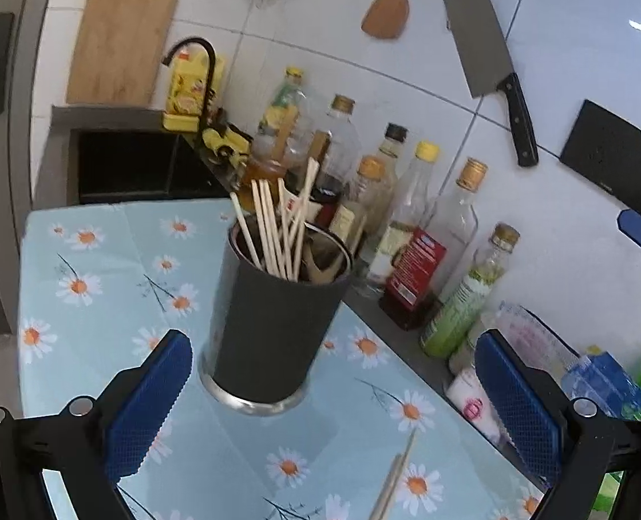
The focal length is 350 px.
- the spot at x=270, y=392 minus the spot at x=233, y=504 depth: 7.5 centimeters
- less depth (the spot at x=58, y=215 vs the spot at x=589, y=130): the spot at x=589, y=130
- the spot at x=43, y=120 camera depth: 67.8 centimeters
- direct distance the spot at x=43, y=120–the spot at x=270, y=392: 93.4 centimeters
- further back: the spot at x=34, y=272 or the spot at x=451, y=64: the spot at x=451, y=64
